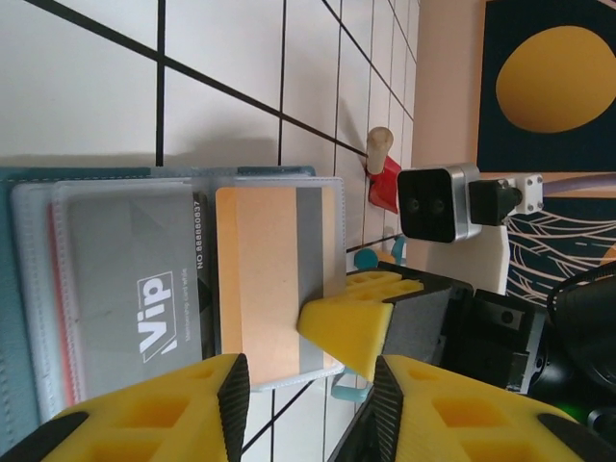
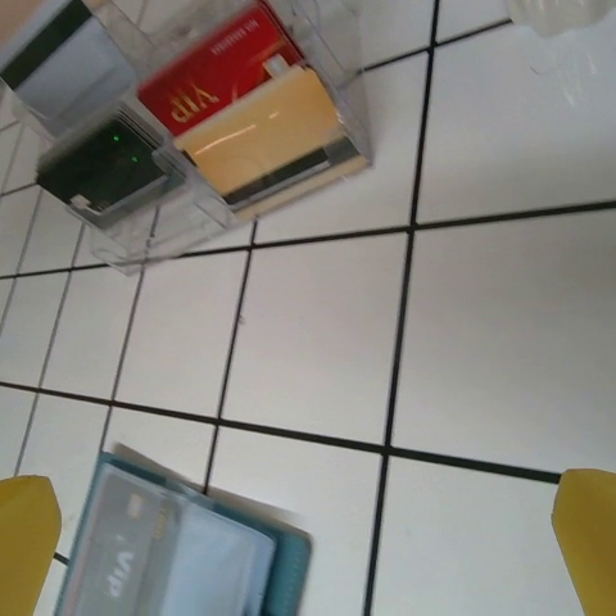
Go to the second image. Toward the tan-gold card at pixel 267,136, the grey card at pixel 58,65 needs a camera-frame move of 12.5 cm to the right, 5.5 cm down and 3.8 cm back.
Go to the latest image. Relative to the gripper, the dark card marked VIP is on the left.
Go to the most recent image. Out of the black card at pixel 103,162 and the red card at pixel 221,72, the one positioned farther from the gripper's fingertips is the black card.
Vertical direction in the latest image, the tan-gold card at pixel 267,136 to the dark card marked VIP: down.
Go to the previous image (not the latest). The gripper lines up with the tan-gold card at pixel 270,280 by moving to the left.
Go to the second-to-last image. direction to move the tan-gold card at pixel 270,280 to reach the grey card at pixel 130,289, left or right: left
